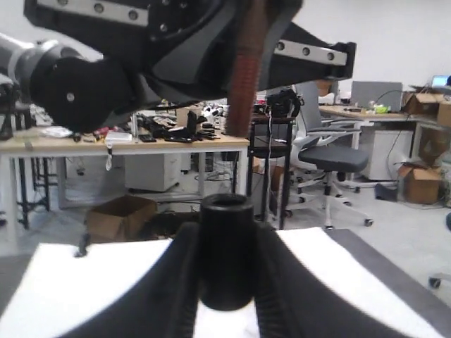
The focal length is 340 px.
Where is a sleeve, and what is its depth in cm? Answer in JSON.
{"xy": [226, 243], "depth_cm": 10.4}
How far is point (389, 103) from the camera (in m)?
3.625
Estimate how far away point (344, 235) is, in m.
0.788
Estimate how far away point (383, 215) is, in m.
2.865
